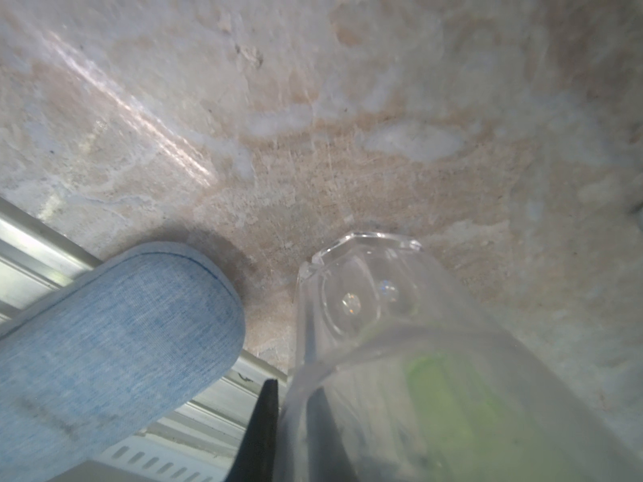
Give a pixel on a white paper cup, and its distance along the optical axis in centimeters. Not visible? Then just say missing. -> missing
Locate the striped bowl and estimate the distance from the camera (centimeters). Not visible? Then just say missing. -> missing
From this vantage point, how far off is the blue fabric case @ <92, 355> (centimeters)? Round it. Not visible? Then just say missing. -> 8cm
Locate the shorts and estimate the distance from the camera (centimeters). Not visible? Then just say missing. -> missing
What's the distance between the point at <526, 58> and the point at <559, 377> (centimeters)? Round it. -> 19cm
